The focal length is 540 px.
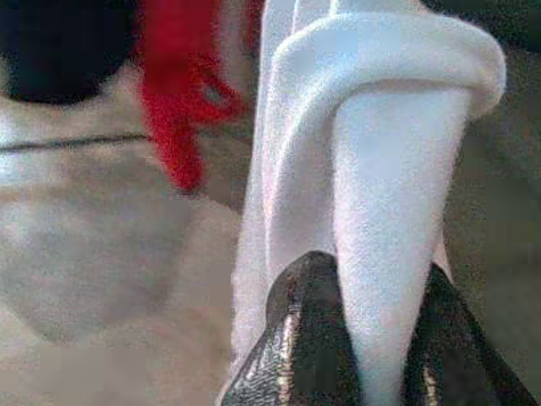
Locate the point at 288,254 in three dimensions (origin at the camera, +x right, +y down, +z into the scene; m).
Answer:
(0.003, 0.010, 0.101)

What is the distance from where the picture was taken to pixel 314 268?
7.4cm

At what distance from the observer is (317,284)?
7.0cm

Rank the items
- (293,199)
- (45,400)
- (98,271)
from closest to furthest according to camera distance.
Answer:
(293,199) < (45,400) < (98,271)

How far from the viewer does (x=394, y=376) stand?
62 mm

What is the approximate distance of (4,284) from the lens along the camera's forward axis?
926 millimetres

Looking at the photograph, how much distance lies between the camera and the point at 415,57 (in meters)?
0.068

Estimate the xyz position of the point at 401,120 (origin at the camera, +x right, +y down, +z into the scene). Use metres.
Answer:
(0.017, -0.011, 0.069)

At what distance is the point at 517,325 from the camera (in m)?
0.417

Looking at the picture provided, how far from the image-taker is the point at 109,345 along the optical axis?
0.849 meters

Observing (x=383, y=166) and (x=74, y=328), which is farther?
(x=74, y=328)

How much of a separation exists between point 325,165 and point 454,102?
0.072 ft

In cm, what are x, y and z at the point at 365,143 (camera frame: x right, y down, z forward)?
(1.3, -0.8, 7.0)

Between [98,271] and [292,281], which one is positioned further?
[98,271]

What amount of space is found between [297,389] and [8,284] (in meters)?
0.981

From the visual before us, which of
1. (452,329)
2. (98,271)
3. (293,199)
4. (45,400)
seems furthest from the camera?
(98,271)

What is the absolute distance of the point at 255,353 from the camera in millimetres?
64

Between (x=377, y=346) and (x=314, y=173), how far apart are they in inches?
1.23

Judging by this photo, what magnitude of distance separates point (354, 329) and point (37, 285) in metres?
0.957

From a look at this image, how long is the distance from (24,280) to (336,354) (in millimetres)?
976

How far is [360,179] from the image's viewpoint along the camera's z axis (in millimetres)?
70

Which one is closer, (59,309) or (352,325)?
(352,325)
